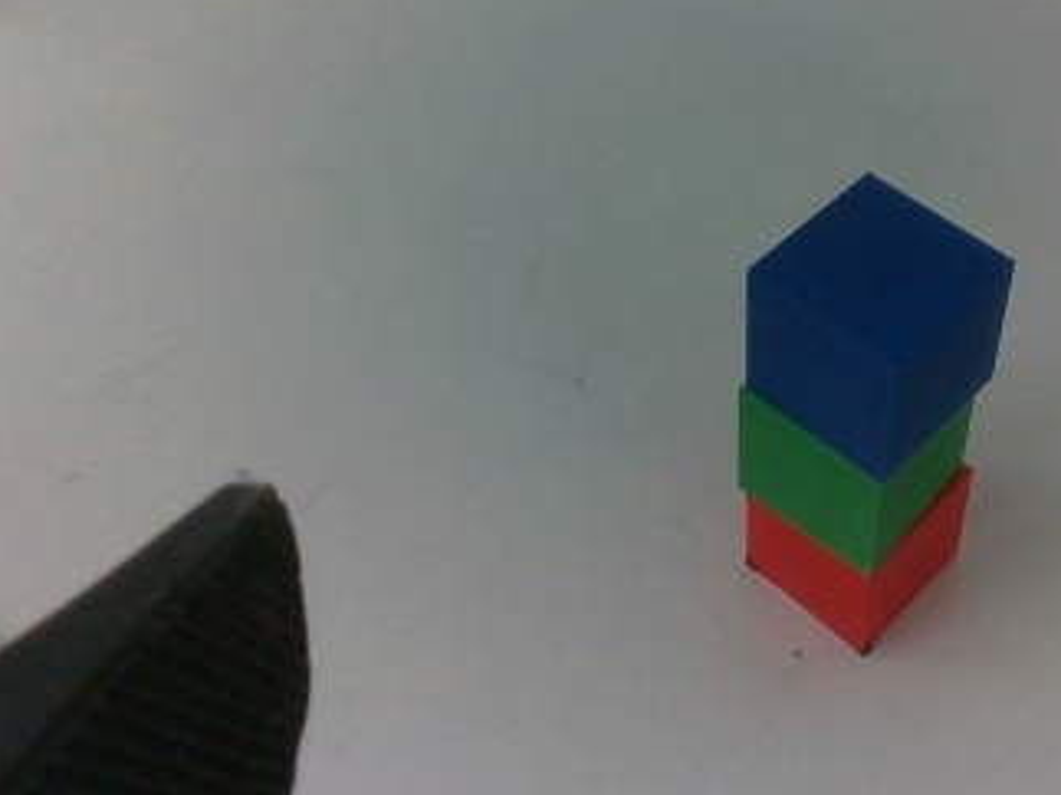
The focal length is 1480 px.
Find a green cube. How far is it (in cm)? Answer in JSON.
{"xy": [855, 514], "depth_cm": 41.4}
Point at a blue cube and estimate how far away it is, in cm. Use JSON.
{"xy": [878, 290], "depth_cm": 37.0}
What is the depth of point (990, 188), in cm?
60.1
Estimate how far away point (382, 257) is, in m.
0.585
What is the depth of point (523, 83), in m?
0.649
